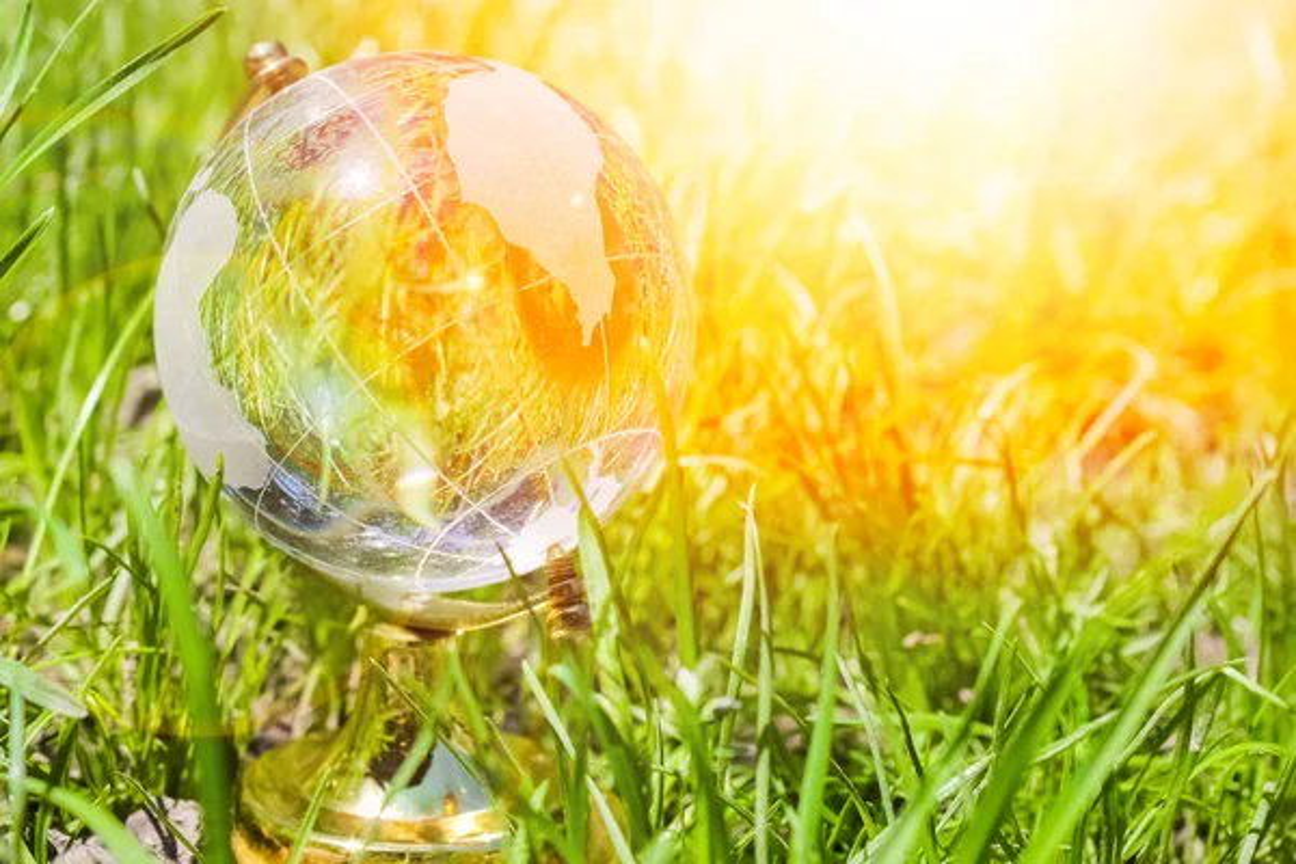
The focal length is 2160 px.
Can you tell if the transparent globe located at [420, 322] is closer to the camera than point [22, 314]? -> yes
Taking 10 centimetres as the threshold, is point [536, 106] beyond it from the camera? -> yes
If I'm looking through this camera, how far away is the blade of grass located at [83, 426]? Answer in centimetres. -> approx. 32.3 centimetres
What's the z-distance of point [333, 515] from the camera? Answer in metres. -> approx. 0.293 metres
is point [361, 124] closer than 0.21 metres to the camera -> no
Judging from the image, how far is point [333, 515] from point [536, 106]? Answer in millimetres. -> approx. 62 millimetres
